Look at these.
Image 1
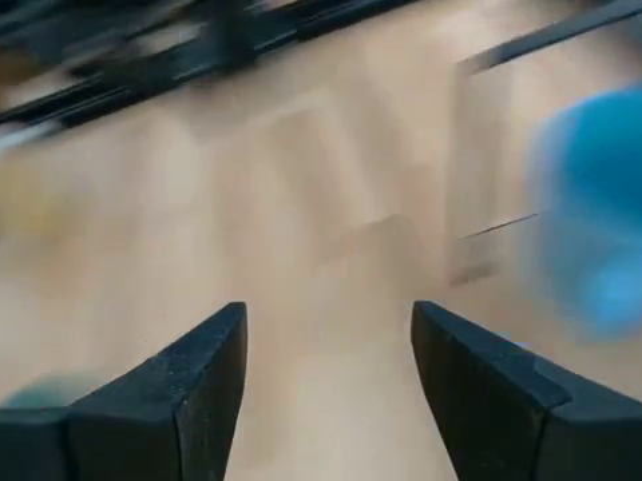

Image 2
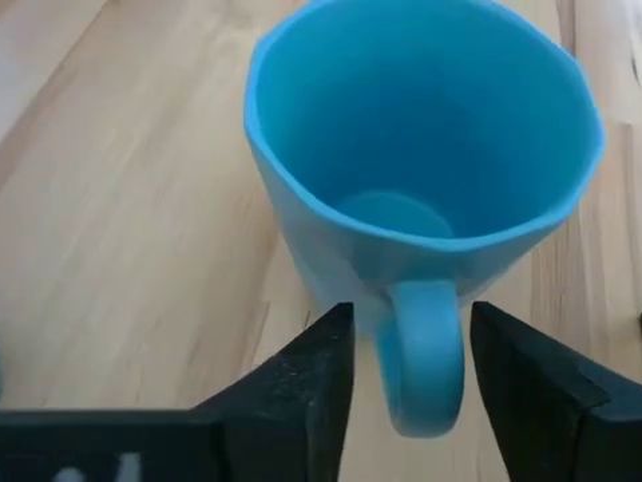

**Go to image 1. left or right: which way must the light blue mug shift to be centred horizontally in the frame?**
Left.

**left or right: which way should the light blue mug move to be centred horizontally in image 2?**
Left.

